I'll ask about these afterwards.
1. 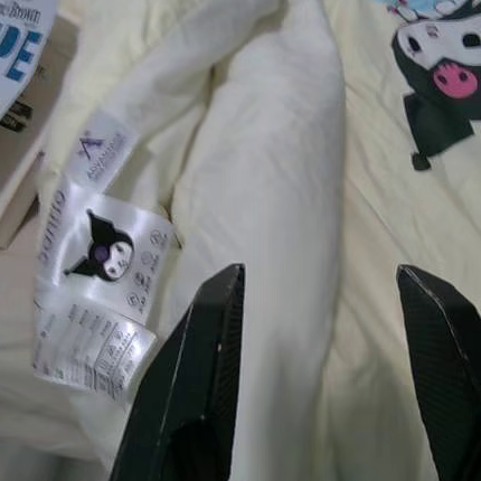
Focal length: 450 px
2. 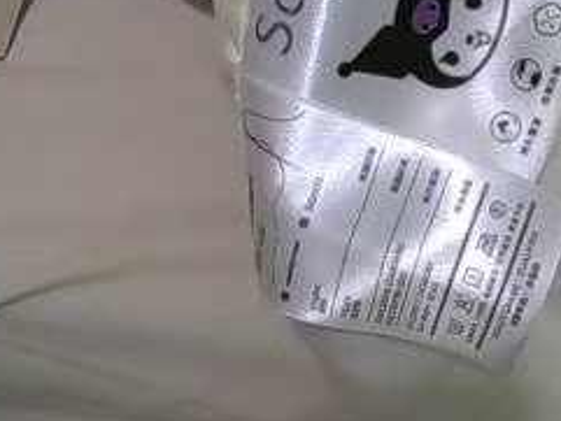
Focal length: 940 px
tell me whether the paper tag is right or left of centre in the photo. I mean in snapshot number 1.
left
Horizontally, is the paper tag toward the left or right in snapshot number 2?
right
